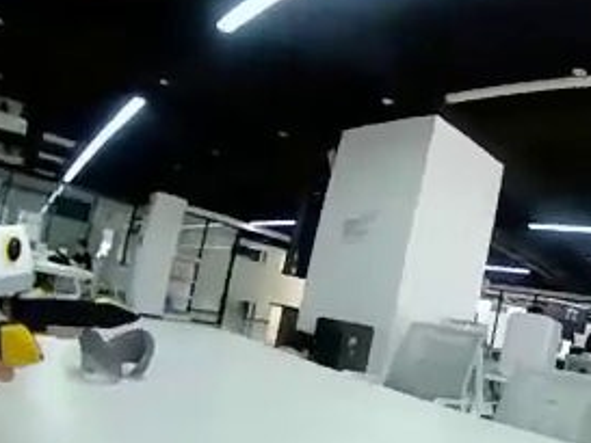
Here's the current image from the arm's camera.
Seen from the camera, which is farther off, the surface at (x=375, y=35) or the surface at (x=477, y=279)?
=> The surface at (x=477, y=279).
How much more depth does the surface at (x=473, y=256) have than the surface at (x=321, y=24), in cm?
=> ~62 cm.
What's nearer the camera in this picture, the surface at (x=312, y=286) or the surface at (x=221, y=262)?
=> The surface at (x=312, y=286).
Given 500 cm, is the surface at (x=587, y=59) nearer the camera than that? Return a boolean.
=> True
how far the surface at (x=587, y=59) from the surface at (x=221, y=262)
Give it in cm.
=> ~480 cm.
